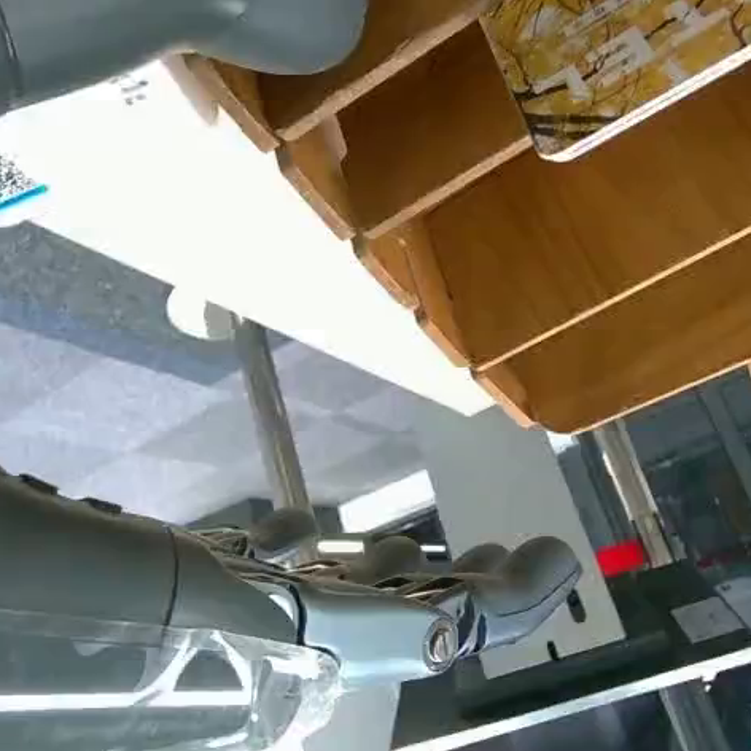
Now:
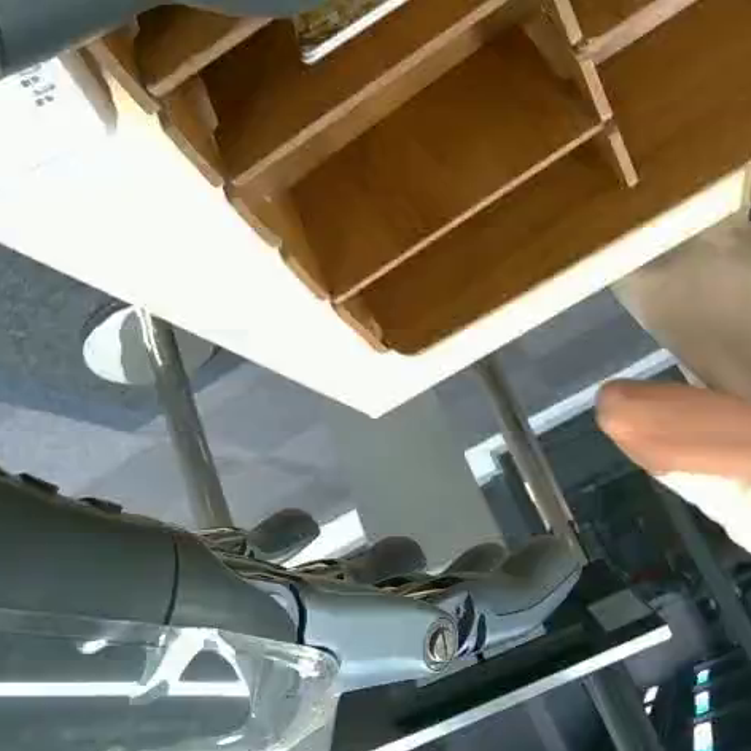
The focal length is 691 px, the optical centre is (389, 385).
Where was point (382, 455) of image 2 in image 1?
[462, 434]
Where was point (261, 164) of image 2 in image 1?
[404, 213]
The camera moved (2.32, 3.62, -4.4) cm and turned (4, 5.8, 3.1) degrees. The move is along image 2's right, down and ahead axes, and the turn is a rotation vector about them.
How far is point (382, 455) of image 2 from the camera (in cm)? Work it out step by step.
In image 1: (462, 434)
Lens distortion: small
Without the rotation = (462, 434) rotated by (-4, -5.8, -3.1) degrees = (396, 480)
Parallax in y = 480 - 455 = 25 px
Pixels from centre = 480 - 385 = 95 px
Depth = (focal length * move down - pixels from centre * move ahead) / parallax = (691 * 3.62 - 95 * (-4.4)) / 25 = (2501.42 - (-418)) / 25 = 2919.42 / 25 = 116.8 cm
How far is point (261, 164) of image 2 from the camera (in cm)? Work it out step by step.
In image 1: (404, 213)
Lens distortion: small
Without the rotation = (404, 213) rotated by (-4, -5.8, -3.1) degrees = (326, 264)
Parallax in y = 264 - 164 = 100 px
Pixels from centre = 264 - 385 = -121 px
Depth = (focal length * move down - pixels from centre * move ahead) / parallax = (691 * 3.62 - (-121) * (-4.4)) / 100 = (2501.42 - 532.4) / 100 = 1969.02 / 100 = 19.7 cm
